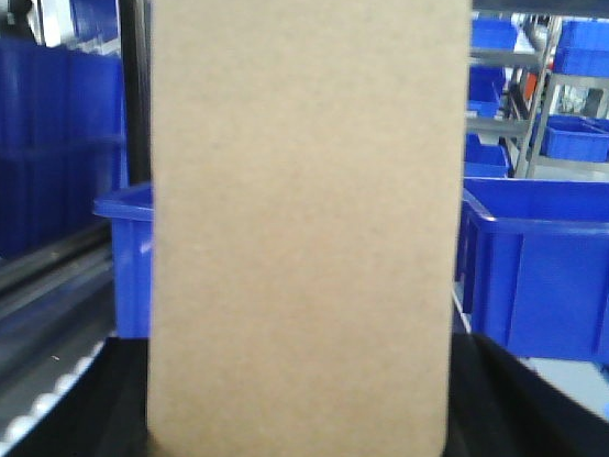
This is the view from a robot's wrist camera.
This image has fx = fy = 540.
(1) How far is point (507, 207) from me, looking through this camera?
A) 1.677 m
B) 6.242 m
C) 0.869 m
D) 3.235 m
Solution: C)
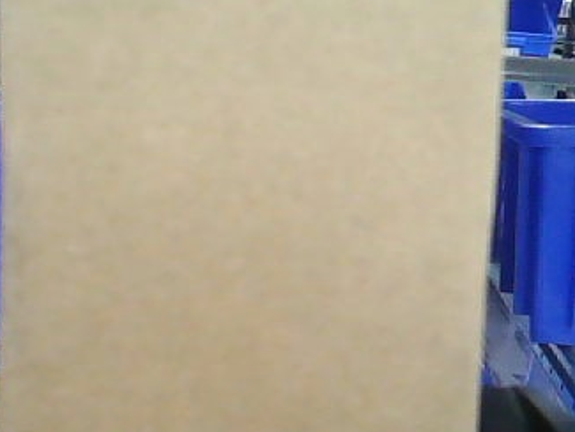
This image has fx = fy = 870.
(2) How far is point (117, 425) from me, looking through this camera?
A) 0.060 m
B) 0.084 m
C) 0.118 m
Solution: B)
